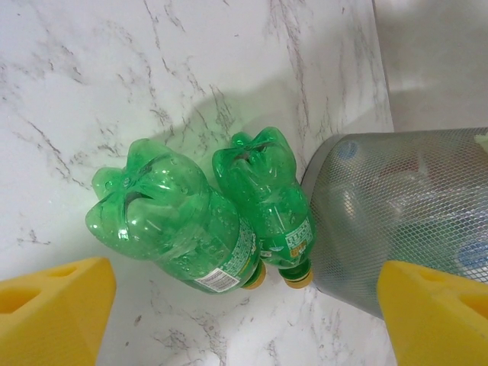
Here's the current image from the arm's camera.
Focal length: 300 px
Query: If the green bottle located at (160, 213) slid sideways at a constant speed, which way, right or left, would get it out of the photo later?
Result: Right
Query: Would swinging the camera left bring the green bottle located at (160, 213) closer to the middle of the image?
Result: Yes
